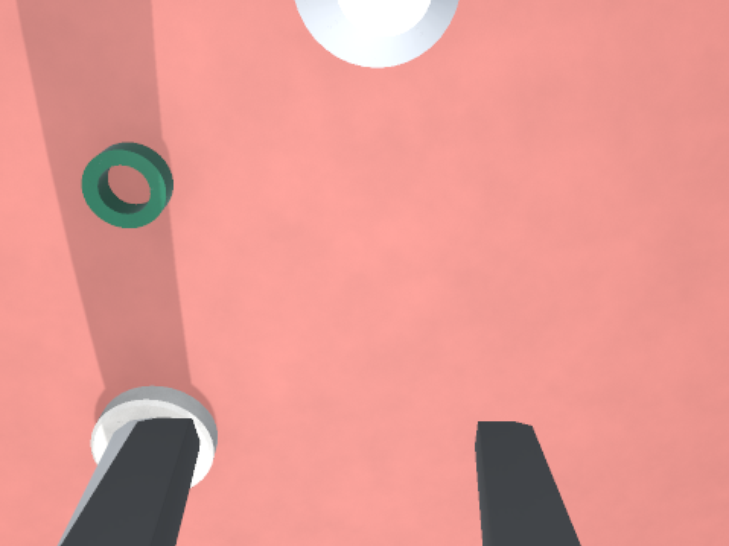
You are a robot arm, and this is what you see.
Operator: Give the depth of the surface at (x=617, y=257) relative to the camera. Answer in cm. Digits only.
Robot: 47.1
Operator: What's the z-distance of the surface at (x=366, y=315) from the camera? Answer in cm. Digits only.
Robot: 48.7
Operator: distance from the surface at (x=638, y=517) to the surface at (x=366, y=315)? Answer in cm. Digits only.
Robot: 31.0
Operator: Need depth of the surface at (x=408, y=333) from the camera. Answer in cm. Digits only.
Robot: 49.5
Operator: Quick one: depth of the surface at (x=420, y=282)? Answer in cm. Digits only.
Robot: 47.7
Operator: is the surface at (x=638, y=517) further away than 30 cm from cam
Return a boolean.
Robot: true
